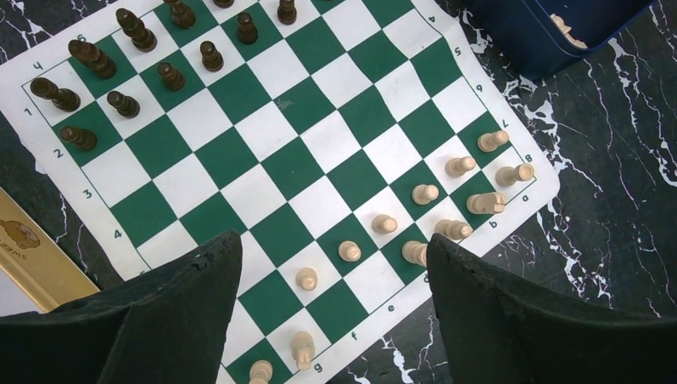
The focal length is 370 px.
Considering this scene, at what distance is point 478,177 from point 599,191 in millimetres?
118

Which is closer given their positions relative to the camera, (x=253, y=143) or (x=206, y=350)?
(x=206, y=350)

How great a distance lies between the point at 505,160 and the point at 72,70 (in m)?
0.354

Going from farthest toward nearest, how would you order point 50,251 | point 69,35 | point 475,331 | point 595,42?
point 595,42
point 69,35
point 50,251
point 475,331

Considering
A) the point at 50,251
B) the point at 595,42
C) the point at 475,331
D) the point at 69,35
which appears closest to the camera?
the point at 475,331

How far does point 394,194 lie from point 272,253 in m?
0.108

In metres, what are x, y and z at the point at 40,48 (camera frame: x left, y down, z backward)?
(0.225, -0.108, -0.274)

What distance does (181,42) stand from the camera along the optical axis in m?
0.288

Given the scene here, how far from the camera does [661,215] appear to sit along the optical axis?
33.2 cm

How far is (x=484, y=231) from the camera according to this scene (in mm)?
307

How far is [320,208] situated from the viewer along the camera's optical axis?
0.291 m

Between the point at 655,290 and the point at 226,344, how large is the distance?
0.375 metres

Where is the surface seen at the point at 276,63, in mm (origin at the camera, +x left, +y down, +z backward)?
(50, -103, -296)

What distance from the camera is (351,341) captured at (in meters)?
0.287

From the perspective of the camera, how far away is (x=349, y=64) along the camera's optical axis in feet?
0.994

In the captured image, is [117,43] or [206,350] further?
[117,43]

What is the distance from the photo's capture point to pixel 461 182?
30.8 cm

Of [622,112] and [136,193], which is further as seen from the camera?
[622,112]

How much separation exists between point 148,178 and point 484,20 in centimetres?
30.4

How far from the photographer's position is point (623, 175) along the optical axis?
0.330 m

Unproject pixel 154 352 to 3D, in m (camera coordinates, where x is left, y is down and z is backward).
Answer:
(0.040, 0.035, -0.079)

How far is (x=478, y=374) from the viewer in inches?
3.71

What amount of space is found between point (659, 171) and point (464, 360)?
35.5 cm
